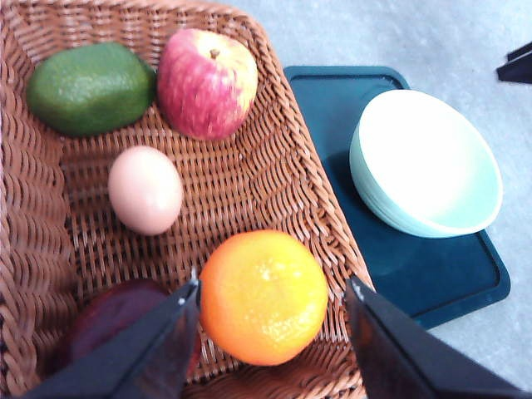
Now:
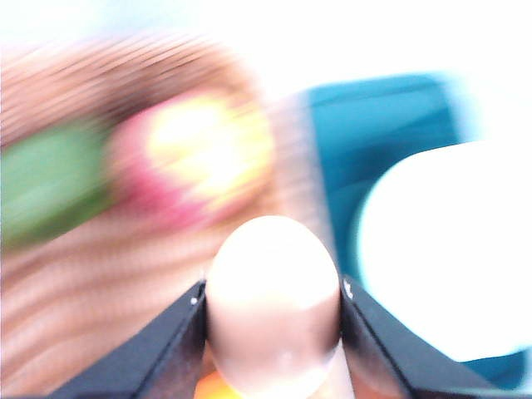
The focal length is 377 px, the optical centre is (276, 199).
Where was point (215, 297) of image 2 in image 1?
moved
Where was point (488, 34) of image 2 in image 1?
[428, 48]
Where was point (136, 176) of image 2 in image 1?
[192, 62]
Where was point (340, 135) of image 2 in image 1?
[327, 99]
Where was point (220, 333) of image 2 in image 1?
moved
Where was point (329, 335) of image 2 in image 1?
moved
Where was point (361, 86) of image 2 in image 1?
[339, 69]
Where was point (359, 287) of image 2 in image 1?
moved
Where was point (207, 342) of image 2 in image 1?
on the gripper
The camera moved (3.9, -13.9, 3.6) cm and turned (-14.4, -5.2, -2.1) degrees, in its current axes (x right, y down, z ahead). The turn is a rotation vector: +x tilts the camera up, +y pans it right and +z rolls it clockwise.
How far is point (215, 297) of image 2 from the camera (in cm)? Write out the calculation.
Same point in image 1: it moved, so can't triangulate
Estimated depth ≈ 10.7 cm
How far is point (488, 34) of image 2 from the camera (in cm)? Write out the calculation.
Same point in image 1: (428, 48)
Lens distortion: small
With the camera's turn undone = (428, 48) rotated by (14.4, 5.2, 2.1) degrees = (506, -80)
Shift in y = -80 - 34 = -114 px
Pixels from centre = -80 - 199 = -279 px
Depth = (focal length * move down - pixels from centre * move ahead) / shift = (377 * (-13.9) - (-279) * 3.6) / (-114) = (-5240.3 - (-1004.4)) / (-114) = -4235.9 / (-114) = 37.2 cm
